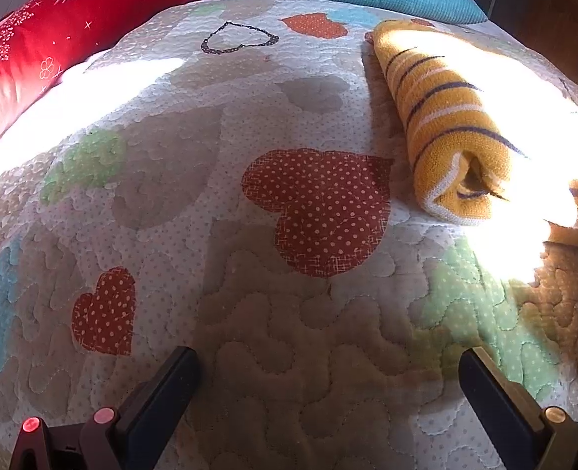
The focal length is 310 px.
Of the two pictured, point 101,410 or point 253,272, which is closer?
point 101,410

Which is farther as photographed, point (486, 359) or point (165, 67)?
point (165, 67)

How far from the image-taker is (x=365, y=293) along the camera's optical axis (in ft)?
0.43

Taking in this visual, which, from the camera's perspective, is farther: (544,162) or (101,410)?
(544,162)

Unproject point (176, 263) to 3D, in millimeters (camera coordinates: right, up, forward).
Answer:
(-57, -13, 145)

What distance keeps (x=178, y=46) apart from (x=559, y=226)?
1.517 feet

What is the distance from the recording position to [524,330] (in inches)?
4.48

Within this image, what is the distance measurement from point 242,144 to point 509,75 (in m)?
0.21

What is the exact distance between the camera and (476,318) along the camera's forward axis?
0.12m

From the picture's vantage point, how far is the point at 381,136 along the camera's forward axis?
0.665 ft

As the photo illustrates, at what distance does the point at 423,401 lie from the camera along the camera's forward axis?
0.10m

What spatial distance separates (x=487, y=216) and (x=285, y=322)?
0.11m

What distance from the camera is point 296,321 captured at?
125mm

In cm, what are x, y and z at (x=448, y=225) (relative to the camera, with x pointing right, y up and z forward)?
(8.8, 0.7, 15.4)

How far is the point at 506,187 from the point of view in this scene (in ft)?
0.39

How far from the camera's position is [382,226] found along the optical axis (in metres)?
0.15

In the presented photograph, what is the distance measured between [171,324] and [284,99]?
19.4 cm
